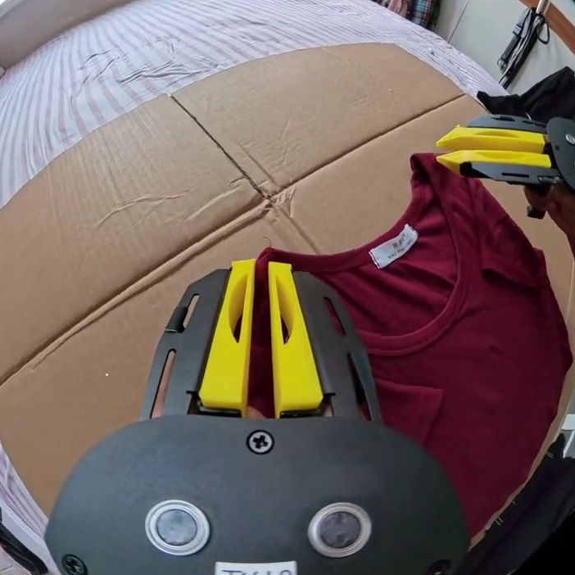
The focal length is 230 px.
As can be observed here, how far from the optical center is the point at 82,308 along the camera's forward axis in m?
0.158

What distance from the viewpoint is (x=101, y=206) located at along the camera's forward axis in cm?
18.0

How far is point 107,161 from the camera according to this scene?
189 millimetres

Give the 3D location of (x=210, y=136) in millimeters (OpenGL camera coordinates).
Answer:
(-84, 171, -216)

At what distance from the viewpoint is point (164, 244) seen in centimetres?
18.5

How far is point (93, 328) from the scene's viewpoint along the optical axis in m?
0.157

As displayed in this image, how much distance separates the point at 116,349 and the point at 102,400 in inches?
2.07

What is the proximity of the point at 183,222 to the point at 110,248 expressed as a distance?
3.03 inches

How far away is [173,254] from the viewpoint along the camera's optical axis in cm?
18.4

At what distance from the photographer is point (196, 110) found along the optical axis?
0.221 meters

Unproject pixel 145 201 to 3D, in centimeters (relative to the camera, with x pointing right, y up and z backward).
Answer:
(-14.0, 8.4, -19.0)

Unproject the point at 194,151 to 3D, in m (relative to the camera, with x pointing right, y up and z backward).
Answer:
(-0.098, 0.147, -0.209)

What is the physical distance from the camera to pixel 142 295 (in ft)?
0.564

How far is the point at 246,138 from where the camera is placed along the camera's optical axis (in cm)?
22.0

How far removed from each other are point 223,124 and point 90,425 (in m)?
0.351

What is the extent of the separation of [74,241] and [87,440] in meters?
0.204
